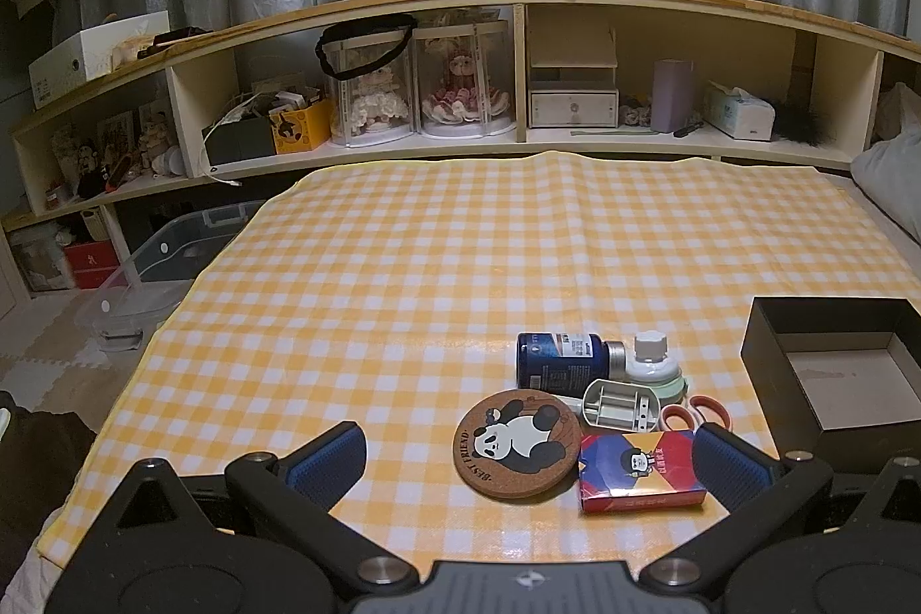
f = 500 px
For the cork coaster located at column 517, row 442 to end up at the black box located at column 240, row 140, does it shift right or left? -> left
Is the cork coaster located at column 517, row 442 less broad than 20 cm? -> Yes
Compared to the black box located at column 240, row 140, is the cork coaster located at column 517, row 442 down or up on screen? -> down
